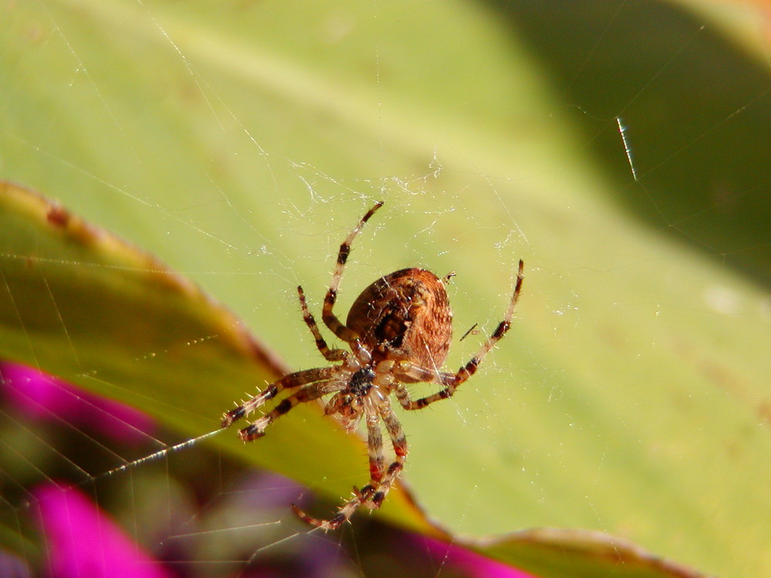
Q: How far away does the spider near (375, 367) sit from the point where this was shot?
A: Maybe 8.6 cm.
